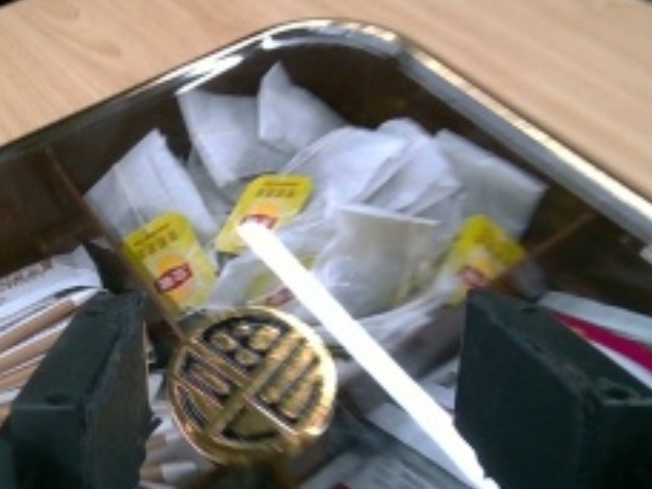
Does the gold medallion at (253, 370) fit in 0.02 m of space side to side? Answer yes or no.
no

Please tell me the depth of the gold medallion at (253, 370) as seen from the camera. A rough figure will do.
Estimated at 12 cm.

